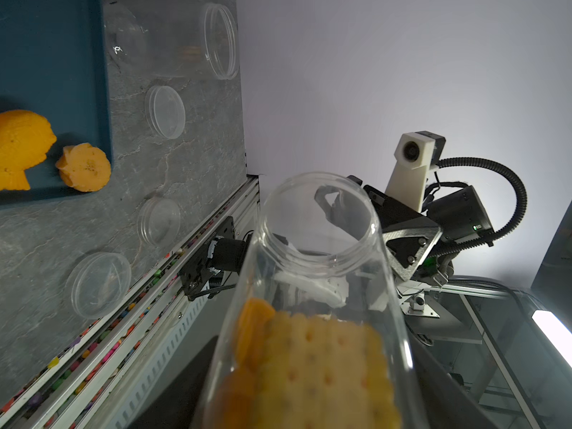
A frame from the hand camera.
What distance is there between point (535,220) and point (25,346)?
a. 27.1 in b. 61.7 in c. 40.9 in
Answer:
c
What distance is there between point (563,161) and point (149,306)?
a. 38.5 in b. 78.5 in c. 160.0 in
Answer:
a
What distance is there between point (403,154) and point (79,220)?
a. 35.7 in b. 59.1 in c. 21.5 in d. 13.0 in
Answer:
d
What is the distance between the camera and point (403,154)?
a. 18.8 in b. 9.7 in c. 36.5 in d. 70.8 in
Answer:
b
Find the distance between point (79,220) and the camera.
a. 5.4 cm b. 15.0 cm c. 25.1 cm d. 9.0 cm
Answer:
c
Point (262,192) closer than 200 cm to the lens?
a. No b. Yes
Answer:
b
